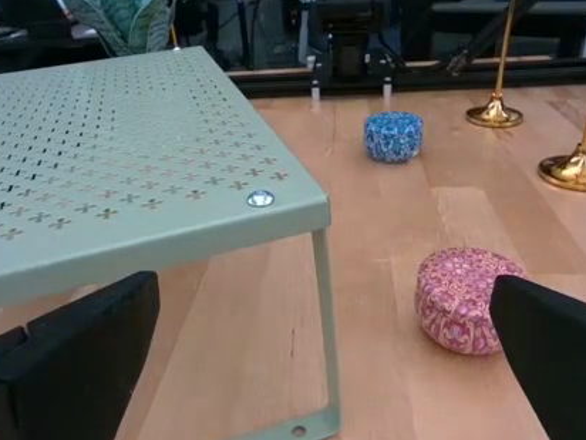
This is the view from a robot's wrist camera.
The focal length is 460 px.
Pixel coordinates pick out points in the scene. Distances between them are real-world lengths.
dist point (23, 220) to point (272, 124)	51 centimeters
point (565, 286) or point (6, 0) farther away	point (6, 0)
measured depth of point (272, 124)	65 centimeters
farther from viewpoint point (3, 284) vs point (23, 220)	point (23, 220)
